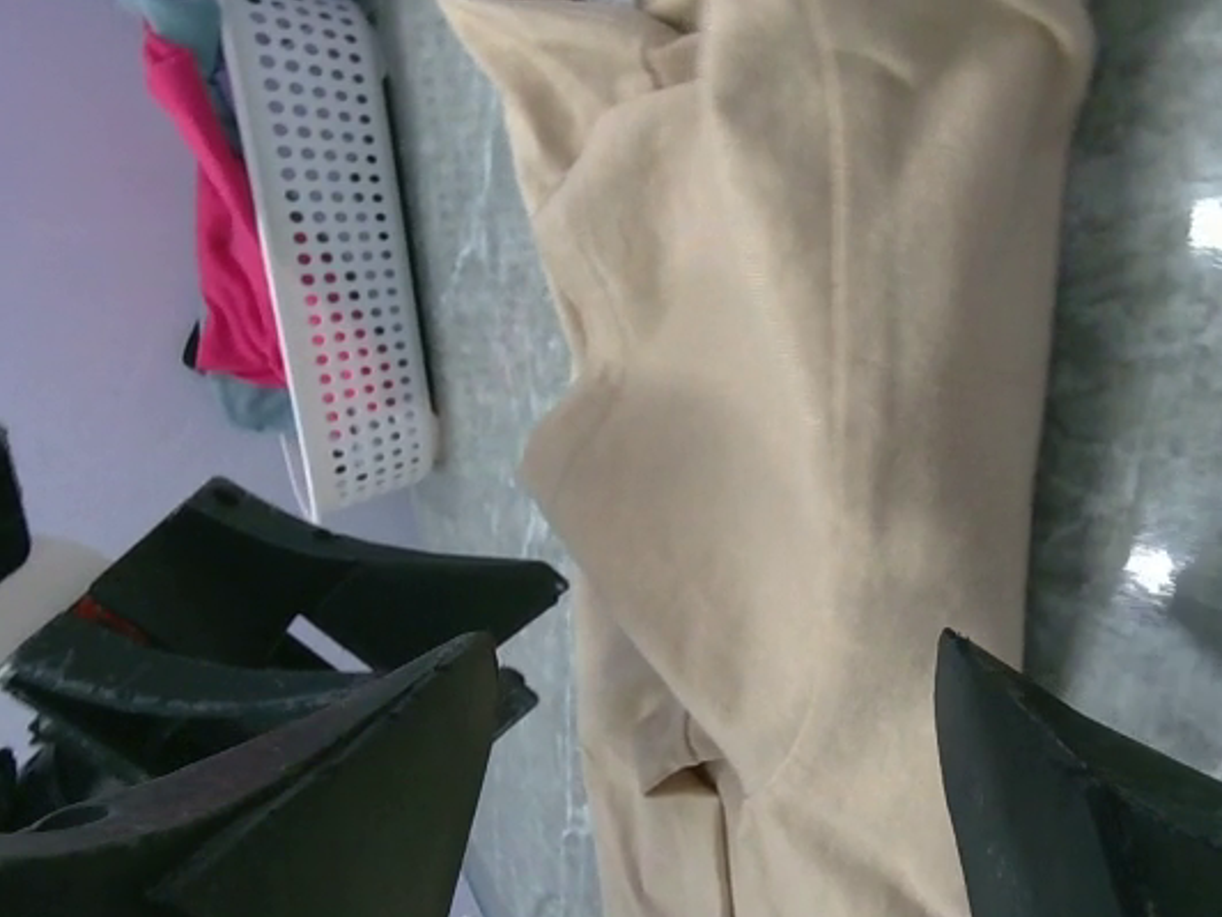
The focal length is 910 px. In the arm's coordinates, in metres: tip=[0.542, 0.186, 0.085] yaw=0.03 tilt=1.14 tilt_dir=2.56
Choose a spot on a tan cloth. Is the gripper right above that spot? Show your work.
Tan cloth: at (795, 198)
Spot straight below the gripper: (868, 614)
Offset right in the image ~ -0.003 m
Offset up in the image ~ 0.071 m
Image right, in the arm's axes = (cos(yaw), sin(yaw)) = (cos(0.03), sin(0.03)) = (1.000, 0.030)
Image up, in the arm's axes = (-sin(yaw), cos(yaw)) = (-0.030, 1.000)
Move = offset right * image right + offset up * image up = -0.003 * (1.000, 0.030) + 0.071 * (-0.030, 1.000) = (-0.005, 0.071) m
New position = tip + move = (0.542, 0.186) + (-0.005, 0.071) = (0.537, 0.257) m
Distance to move = sqrt((-0.005)**2 + 0.071**2) = 0.071 m
Lined up (within 0.02 m)? 0.071 >= 0.02, so no
